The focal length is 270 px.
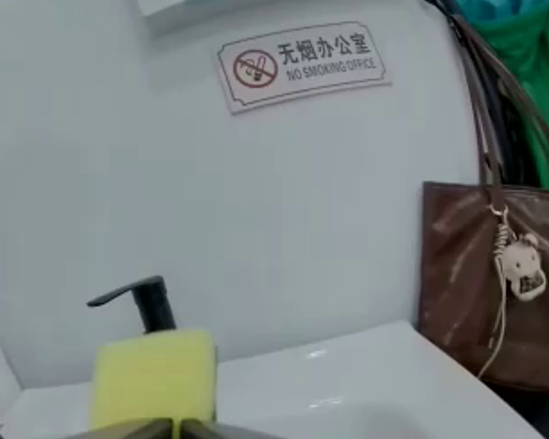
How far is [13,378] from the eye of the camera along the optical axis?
11.46 inches

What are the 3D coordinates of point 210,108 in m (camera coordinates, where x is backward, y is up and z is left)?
(-0.407, 0.171, 0.087)

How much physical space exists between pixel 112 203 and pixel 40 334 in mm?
295

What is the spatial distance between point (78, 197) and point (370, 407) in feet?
1.679

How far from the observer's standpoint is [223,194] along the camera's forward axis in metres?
0.407

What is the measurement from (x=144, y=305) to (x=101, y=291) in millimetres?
155

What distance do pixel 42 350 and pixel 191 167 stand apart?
44.3 centimetres

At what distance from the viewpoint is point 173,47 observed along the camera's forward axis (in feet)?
1.306

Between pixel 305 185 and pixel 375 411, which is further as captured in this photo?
pixel 305 185

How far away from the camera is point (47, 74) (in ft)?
1.173

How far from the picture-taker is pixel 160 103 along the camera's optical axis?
39.4cm

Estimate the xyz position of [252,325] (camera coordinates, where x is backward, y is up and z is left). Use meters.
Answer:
(-0.410, -0.165, 0.029)

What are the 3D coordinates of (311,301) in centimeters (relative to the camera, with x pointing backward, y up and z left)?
(-42.5, -12.5, -6.1)

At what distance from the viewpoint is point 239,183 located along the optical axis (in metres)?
0.411

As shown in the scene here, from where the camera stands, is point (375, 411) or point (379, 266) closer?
point (375, 411)

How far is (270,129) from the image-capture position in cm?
42.0

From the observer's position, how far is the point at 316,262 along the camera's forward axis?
1.401ft

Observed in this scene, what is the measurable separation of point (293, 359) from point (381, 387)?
0.131 metres

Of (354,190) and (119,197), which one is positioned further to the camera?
(354,190)

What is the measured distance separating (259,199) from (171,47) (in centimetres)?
28.1

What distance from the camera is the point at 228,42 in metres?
0.412
